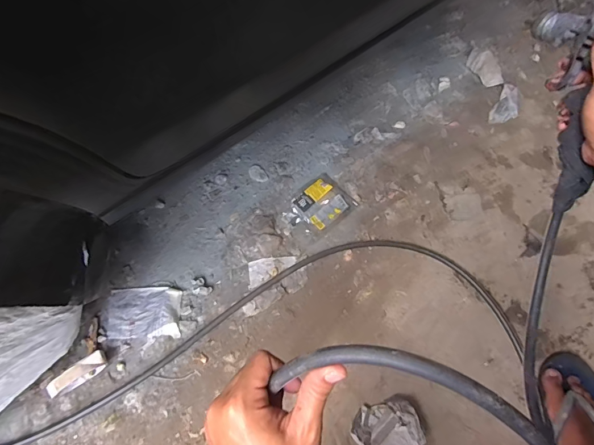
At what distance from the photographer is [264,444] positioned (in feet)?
0.898

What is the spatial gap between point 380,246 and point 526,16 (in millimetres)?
930

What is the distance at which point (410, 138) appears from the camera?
972mm

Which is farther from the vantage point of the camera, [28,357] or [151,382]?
[151,382]

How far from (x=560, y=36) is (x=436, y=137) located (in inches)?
20.67

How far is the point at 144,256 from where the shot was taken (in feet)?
2.746

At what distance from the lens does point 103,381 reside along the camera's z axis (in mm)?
736

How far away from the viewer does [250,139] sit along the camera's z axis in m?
0.972

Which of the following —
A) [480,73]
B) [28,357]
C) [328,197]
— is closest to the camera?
[28,357]

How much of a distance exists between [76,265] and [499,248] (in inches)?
32.77

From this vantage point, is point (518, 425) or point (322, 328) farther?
point (322, 328)

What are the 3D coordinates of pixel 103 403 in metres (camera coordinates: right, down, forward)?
(-0.374, 0.351, 0.725)

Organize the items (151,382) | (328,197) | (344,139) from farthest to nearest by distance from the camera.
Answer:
(344,139) > (328,197) > (151,382)

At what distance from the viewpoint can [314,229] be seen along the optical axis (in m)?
0.858

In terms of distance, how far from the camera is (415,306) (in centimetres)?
79.7

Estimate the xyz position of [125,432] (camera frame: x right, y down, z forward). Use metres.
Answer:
(-0.324, 0.398, 0.707)

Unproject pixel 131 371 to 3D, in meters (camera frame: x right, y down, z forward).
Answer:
(-0.333, 0.299, 0.750)

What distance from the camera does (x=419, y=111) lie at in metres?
1.018

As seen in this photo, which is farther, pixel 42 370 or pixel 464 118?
pixel 464 118

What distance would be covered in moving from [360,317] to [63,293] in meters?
0.543

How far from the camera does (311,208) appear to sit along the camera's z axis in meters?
0.872

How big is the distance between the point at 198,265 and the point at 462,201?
25.16 inches

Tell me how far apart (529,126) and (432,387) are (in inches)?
28.94
